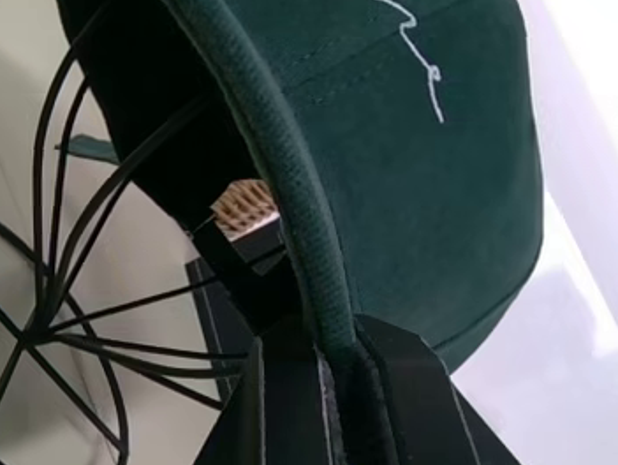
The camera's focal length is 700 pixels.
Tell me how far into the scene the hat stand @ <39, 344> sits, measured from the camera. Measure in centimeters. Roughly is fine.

About 27 cm.

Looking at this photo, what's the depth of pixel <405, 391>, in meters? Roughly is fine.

About 0.07 m.

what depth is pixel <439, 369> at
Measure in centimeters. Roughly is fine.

About 8 cm.

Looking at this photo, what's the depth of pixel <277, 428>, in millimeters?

About 68 mm.

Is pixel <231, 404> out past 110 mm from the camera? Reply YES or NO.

NO.

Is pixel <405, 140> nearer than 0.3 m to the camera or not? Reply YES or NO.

YES.

